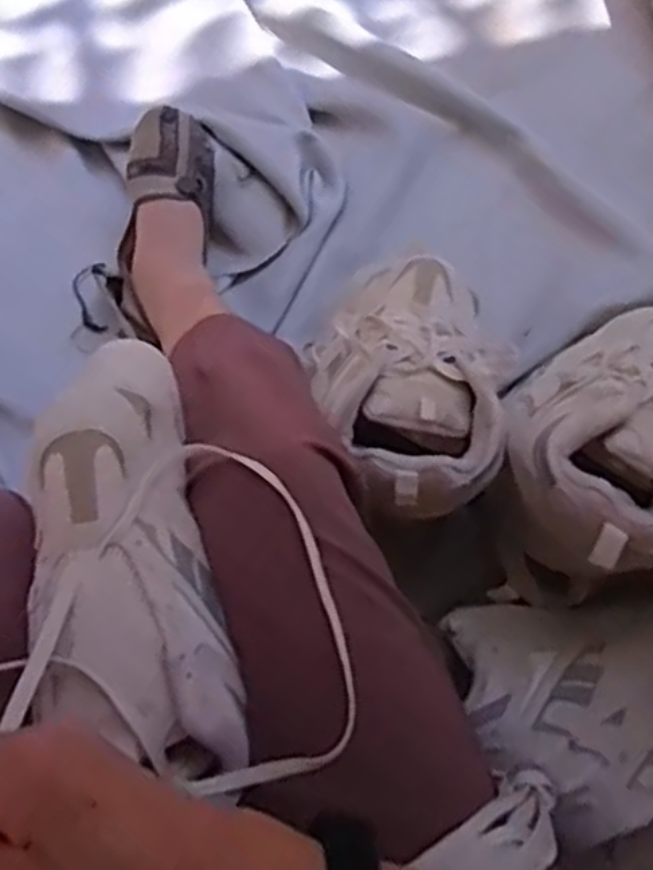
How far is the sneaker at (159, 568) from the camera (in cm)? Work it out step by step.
Edges: (103, 346), (197, 775)
Real size across the line of sight ≈ 24.2 cm
Size in pixels = √((197 - 103)² + (775 - 346)²) = 439 px
Focal length ≈ 910 px
Distance = focal length · real size / size in pixels = 910 · 24.2 / 439 = 50.2 cm
